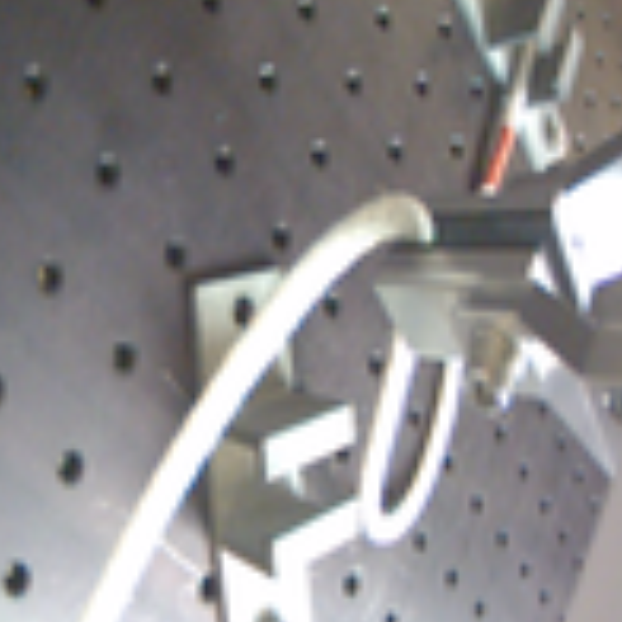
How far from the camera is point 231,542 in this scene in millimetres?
175

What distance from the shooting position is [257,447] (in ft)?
0.524

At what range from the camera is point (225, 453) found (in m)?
0.178

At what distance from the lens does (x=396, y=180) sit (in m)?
0.228

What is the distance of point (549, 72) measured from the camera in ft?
0.853

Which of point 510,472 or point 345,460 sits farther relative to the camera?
point 510,472

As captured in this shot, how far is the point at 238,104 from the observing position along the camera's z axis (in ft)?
0.607

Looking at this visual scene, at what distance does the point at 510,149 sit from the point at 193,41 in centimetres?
15.5

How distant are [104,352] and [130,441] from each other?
0.061 ft

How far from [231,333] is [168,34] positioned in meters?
0.063

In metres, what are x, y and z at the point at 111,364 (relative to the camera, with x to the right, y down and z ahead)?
(-0.050, 0.010, 0.161)

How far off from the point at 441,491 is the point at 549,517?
0.088 m

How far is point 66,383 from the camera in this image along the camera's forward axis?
15.3 cm

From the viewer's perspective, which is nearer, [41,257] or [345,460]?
[41,257]

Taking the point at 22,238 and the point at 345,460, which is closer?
the point at 22,238

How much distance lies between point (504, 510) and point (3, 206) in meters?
0.219

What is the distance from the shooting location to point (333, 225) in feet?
0.684

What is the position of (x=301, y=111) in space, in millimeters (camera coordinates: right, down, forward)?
(-3, -46, 200)

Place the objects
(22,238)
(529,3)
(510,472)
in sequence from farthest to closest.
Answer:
(510,472) > (529,3) > (22,238)

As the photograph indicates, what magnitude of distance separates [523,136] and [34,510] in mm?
228

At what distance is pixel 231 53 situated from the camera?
7.23 inches

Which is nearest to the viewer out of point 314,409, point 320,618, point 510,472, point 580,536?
point 314,409

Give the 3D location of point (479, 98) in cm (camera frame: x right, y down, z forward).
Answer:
(6.9, -6.4, 26.1)
